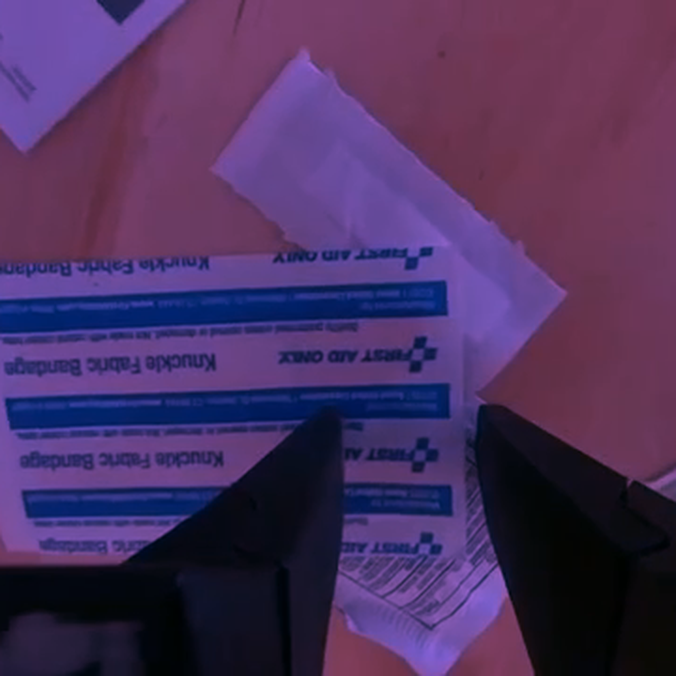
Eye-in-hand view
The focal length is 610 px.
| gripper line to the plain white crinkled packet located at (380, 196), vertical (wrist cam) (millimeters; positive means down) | -41 |
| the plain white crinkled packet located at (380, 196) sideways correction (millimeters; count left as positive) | +8 |
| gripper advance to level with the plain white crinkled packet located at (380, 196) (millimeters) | 9 |
